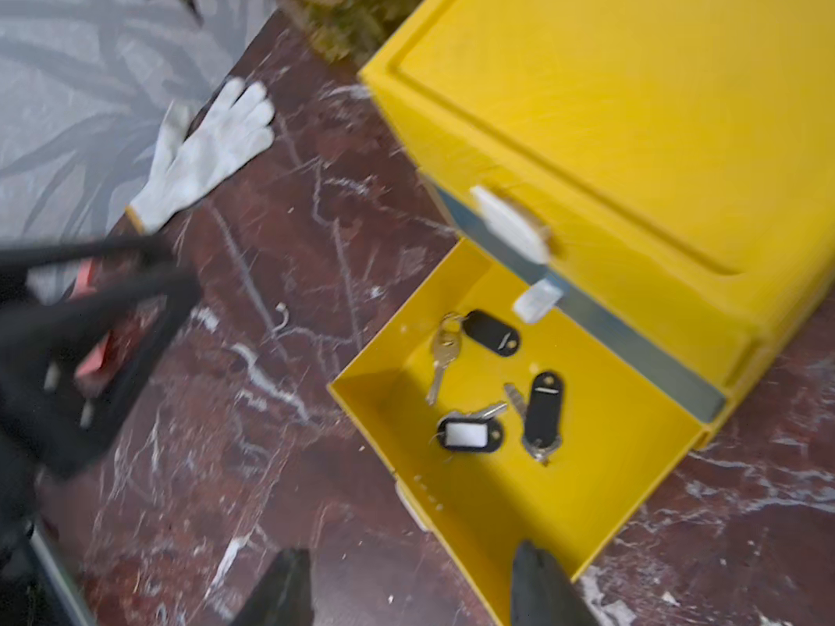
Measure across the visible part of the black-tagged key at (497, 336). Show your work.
True size ≈ 4.5 cm
Opposite edges: (465, 317), (518, 348)
Size in pixels = √((518 − 465)² + (348 − 317)²) = 61 px
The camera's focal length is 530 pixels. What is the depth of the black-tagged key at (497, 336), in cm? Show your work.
Distance from the camera = focal length × true size ÷ size in pixels = 530 × 4.5 ÷ 61 = 39.1 cm
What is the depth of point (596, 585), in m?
0.321
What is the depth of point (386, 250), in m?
0.478
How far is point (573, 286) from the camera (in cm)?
24.6
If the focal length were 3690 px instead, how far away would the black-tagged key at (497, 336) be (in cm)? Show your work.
Distance from the camera = focal length × true size ÷ size in pixels = 3690 × 4.5 ÷ 61 = 272.2 cm
